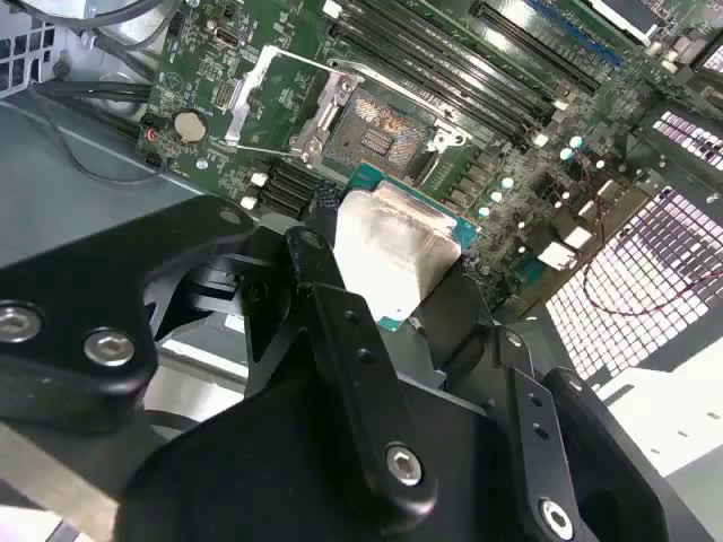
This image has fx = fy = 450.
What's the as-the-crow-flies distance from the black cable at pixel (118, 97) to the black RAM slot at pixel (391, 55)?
The straight-line distance between the black cable at pixel (118, 97) and the black RAM slot at pixel (391, 55) is 18.2 centimeters.
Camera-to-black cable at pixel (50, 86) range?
The distance between the lens and the black cable at pixel (50, 86) is 28.4 centimeters.
